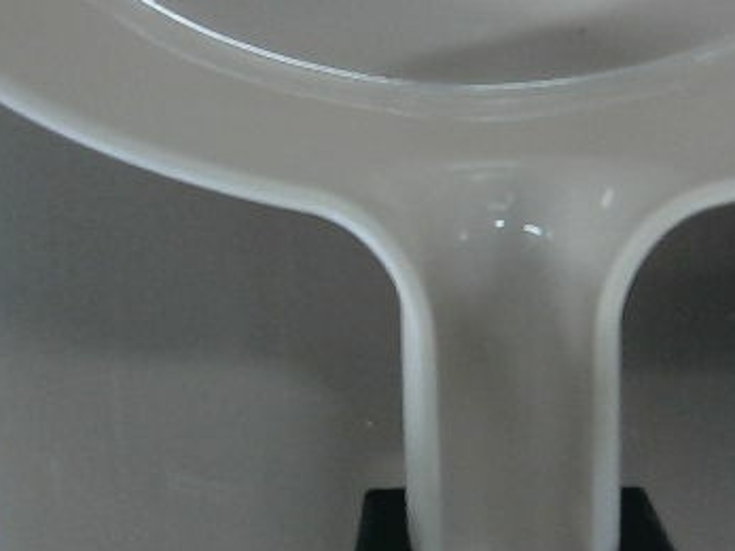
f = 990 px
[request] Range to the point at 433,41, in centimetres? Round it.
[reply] I'd estimate 19 centimetres.
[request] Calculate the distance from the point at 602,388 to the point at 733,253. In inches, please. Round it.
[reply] Looks like 3 inches.
